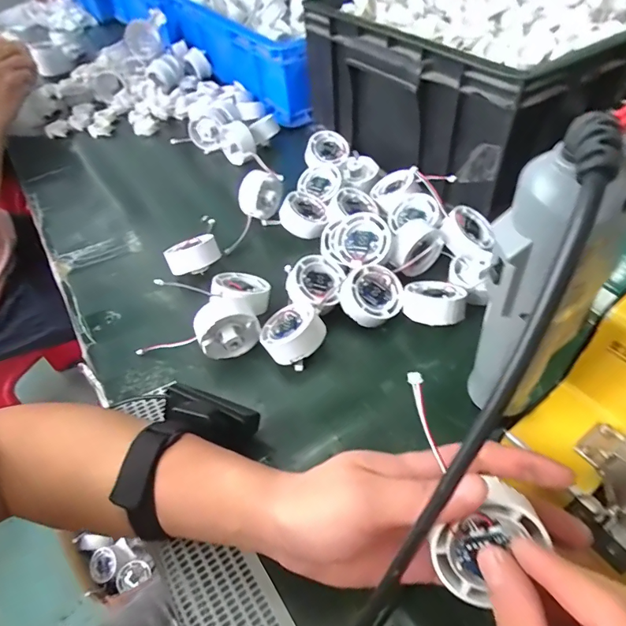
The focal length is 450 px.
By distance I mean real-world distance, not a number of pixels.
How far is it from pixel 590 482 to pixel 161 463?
0.809 feet

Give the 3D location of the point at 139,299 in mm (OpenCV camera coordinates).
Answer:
(-186, -14, 479)

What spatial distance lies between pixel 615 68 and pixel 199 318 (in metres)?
0.466

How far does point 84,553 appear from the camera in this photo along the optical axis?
0.804 meters

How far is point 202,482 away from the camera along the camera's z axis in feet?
0.855

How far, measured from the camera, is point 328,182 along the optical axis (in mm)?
545

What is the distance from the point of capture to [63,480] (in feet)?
0.903

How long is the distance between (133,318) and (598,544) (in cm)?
41.8

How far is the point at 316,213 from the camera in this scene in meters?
0.511

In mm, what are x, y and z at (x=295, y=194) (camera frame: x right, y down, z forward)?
(-20, -136, 510)

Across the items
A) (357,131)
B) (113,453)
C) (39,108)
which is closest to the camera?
(113,453)

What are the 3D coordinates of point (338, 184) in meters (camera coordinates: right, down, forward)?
(0.031, -0.156, 0.541)

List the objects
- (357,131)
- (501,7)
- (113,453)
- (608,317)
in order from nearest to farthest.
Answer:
1. (608,317)
2. (113,453)
3. (501,7)
4. (357,131)

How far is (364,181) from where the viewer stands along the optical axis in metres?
0.557

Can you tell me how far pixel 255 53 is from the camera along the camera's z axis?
67.4cm

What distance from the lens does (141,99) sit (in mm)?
806

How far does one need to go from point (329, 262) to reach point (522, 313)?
27.8 centimetres

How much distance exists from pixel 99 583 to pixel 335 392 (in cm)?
67.5

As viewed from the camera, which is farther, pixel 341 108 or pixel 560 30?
pixel 341 108

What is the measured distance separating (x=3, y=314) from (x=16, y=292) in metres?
0.043

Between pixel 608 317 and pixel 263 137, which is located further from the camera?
pixel 263 137

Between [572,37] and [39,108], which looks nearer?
[572,37]

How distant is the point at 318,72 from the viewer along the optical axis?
0.635 meters
